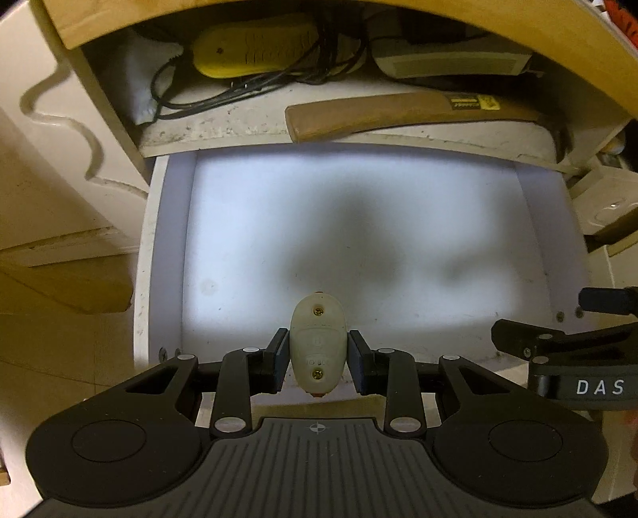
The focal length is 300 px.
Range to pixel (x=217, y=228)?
~27.6cm

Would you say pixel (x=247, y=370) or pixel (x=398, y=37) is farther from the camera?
pixel (x=398, y=37)

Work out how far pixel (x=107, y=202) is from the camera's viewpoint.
~22.1cm

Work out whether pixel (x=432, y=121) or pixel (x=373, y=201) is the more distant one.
pixel (x=373, y=201)

